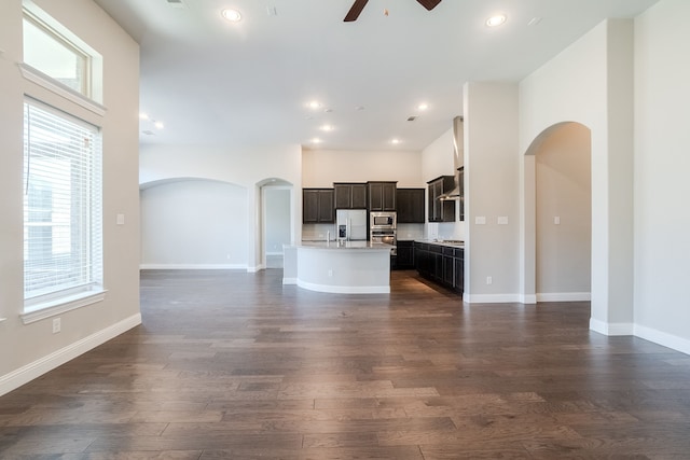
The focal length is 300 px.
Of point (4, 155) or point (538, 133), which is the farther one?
point (538, 133)

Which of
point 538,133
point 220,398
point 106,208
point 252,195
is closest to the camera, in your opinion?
point 220,398

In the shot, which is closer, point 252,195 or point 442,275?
point 442,275

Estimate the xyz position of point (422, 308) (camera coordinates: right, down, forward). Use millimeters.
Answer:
(1124, 1147, 4406)

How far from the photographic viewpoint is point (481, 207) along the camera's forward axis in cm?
469

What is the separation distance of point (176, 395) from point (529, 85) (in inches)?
222

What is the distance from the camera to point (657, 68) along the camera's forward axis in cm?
303

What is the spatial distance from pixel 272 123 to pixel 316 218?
114 inches

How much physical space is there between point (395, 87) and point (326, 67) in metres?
1.23

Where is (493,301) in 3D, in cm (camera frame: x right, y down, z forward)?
(230, 111, 470)

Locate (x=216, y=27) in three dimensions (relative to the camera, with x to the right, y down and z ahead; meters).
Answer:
(-1.42, -2.24, 3.33)

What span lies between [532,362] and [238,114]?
19.9 feet

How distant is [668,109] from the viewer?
116 inches

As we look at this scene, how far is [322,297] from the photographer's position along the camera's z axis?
508 cm

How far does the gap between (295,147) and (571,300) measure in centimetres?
691

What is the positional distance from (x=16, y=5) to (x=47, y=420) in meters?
2.92

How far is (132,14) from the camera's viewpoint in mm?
3164

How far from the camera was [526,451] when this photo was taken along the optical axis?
5.12 ft

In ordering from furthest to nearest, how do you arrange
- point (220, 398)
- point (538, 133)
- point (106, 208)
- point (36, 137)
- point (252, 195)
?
1. point (252, 195)
2. point (538, 133)
3. point (106, 208)
4. point (36, 137)
5. point (220, 398)

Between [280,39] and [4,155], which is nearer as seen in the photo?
[4,155]

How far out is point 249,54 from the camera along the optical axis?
3855 mm

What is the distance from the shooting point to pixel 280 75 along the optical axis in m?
4.42

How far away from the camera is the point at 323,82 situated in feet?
15.2
